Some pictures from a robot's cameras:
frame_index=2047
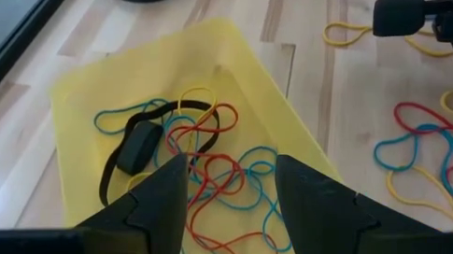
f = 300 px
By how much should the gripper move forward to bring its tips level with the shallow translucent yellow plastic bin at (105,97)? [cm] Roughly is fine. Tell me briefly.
22 centimetres ahead.
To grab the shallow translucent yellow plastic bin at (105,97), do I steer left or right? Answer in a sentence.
That's left.
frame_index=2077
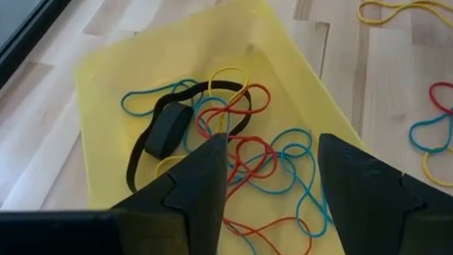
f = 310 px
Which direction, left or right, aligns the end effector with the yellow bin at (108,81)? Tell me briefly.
Left, as far as I can tell.
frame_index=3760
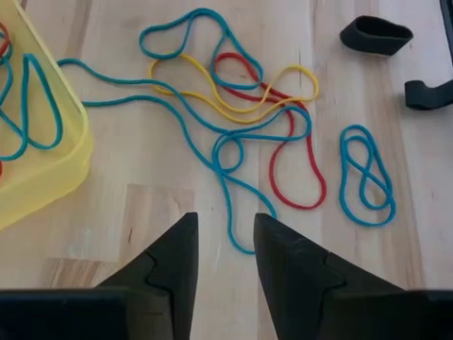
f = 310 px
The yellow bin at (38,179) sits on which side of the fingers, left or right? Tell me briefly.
From what I can see, left.
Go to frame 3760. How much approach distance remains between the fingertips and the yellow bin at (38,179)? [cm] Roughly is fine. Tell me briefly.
Around 2 centimetres to go.
